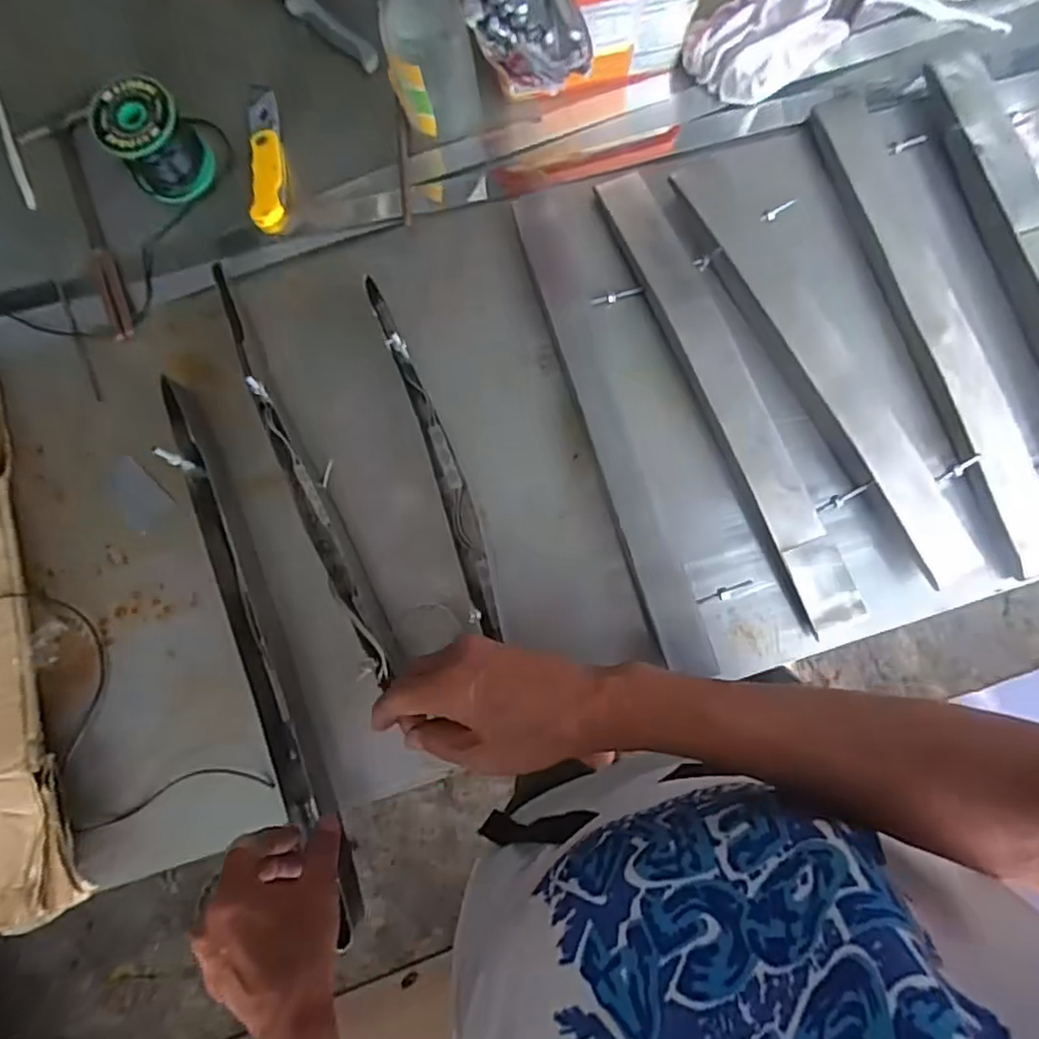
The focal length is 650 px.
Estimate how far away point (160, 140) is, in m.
0.524
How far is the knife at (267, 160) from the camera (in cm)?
57.7
